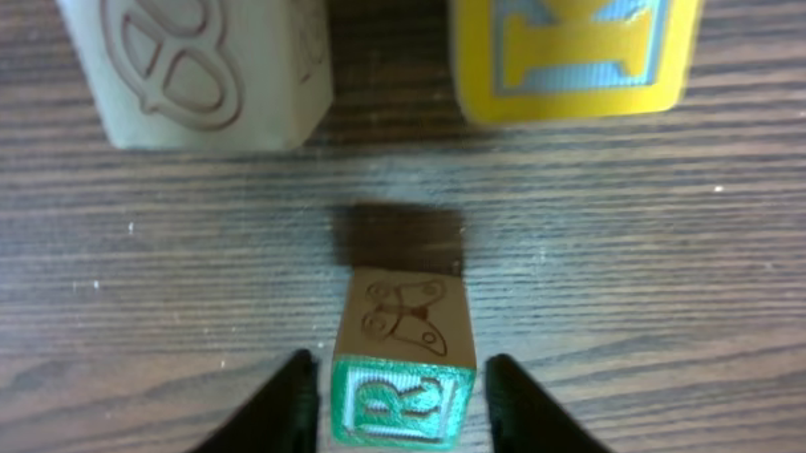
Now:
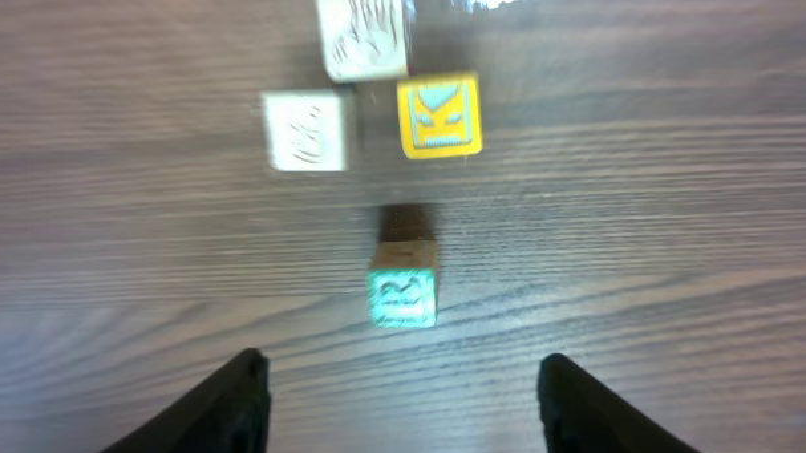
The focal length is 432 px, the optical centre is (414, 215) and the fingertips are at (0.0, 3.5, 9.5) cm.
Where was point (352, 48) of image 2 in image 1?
out of view
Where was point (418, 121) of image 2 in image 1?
[512, 10]
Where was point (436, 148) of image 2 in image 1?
[553, 95]
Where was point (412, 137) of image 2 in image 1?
[490, 67]
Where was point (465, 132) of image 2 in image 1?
[645, 54]
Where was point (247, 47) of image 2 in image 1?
out of view
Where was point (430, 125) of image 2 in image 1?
[547, 23]
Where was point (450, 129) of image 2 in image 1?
[606, 39]
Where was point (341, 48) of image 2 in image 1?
out of view
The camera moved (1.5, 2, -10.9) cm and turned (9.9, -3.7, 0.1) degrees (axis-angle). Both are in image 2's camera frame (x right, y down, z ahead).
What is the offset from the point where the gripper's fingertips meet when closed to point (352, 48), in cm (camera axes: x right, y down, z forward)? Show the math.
Match in image 1: out of view, so can't triangulate
Depth ≈ 15.9 cm
Right of the camera = (x - centre x) · depth / focal length = (352 - 414) · 15.9 / 432 = -2.3 cm
Down from the camera = (y - centre y) · depth / focal length = (48 - 215) · 15.9 / 432 = -6.1 cm
Offset = (right, down, depth) - fingertips = (-2.3, -6.1, 15.9) - (0.0, 3.5, 9.5) = (-2.3, -9.6, 6.4) cm
Between the fingers? no
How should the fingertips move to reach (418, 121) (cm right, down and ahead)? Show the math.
Match in image 1: (512, 10)
Lens distortion: small
With the camera's turn undone = (512, 10) rotated by (-9.9, 3.7, -0.1) degrees = (534, 93)
Parallax in x = 534 - 418 = 116 px
Pixels from centre = 534 - 414 = 120 px
Depth = (focal length · move right - pixels from centre · move ahead) / parallax = (432 · 1.5 - 120 · (-10.9)) / 116 = (648 - (-1308)) / 116 = 1956 / 116 = 16.9 cm
Right of the camera = (x - centre x) · depth / focal length = (418 - 414) · 16.9 / 432 = 0.2 cm
Down from the camera = (y - centre y) · depth / focal length = (121 - 215) · 16.9 / 432 = -3.7 cm
Offset = (right, down, depth) - fingertips = (0.2, -3.7, 16.9) - (0.0, 3.5, 9.5) = (0.2, -7.2, 7.4) cm
Between the fingers? no
